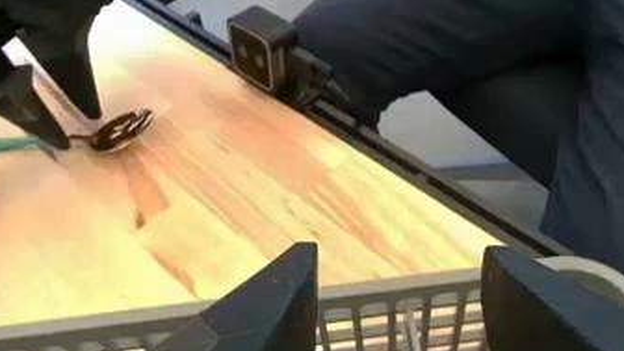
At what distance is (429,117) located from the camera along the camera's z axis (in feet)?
4.662

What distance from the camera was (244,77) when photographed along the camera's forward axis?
465 mm

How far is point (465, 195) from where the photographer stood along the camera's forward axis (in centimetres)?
37.5

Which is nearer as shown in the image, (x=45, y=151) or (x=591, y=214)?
(x=45, y=151)

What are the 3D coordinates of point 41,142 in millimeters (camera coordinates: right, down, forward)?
(-194, -24, 441)

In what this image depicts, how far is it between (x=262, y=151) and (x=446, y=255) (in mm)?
146

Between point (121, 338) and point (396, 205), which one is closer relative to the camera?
point (121, 338)

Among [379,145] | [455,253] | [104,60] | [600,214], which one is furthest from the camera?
[600,214]

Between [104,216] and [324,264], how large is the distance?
5.81 inches

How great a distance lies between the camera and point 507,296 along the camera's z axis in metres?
0.089

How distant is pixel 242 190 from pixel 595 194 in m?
0.388

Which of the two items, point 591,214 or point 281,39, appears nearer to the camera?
point 281,39

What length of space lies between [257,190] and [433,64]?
0.421 metres

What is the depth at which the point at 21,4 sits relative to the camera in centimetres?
33.9

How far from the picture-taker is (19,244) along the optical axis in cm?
38.5

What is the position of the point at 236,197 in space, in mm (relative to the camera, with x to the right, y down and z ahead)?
(-48, 15, 394)

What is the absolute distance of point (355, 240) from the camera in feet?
1.193

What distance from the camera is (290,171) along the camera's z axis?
0.404m

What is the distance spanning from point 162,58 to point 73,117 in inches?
3.38

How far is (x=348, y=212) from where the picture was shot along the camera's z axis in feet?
1.239

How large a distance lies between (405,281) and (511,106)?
590 mm

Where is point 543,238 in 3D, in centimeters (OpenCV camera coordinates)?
(13.9, 3.8, 35.3)

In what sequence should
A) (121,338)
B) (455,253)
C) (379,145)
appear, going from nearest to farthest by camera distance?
(121,338)
(455,253)
(379,145)
